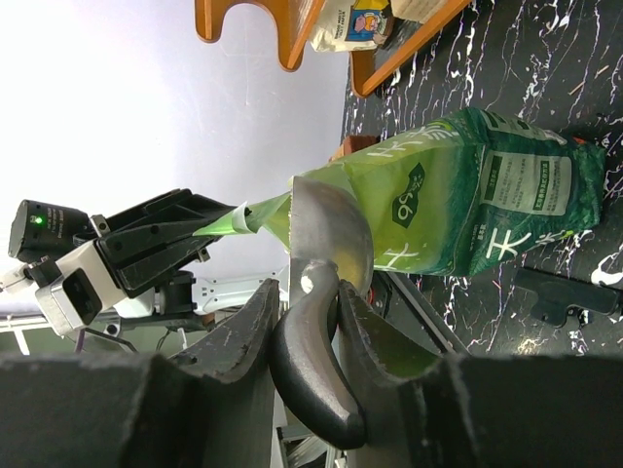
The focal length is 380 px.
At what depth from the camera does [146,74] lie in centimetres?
76.8

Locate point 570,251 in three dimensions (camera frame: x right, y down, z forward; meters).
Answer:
(0.223, 0.011, 0.329)

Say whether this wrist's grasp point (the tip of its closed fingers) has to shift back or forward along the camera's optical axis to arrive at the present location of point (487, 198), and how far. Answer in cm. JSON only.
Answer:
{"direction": "forward", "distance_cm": 15.5}

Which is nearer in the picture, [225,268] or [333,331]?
[333,331]

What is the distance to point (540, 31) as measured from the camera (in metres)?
0.34

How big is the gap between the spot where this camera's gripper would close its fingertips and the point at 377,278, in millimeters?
579

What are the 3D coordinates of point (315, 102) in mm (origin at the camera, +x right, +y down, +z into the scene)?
(1, -309, 871)

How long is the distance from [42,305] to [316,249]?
24.3 centimetres

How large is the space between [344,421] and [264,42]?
2.766 ft

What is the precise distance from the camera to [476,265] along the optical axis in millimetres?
332

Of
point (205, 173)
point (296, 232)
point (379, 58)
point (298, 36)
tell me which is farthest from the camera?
point (205, 173)

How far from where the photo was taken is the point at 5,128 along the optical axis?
0.76 metres

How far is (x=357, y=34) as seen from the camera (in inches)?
22.33

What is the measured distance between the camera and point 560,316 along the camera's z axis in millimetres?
322

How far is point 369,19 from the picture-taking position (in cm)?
55.0

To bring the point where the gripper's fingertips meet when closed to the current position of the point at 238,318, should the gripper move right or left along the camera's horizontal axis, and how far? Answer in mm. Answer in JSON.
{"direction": "left", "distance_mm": 18}

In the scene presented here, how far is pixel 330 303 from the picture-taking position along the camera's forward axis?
4.81 inches

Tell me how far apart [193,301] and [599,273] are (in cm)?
59.2

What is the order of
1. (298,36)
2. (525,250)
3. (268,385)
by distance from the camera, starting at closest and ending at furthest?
(268,385)
(525,250)
(298,36)

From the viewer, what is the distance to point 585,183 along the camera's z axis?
0.960ft

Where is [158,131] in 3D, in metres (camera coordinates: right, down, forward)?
(-0.342, -0.233, 0.826)

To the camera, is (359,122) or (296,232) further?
(359,122)

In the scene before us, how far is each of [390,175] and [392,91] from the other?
441 millimetres

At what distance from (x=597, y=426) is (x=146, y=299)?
0.66 m

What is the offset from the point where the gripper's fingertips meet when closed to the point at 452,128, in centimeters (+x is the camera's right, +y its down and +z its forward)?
(10.2, -10.0, 12.8)

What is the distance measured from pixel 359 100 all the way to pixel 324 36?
21.8 cm

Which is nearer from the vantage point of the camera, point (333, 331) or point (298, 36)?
point (333, 331)
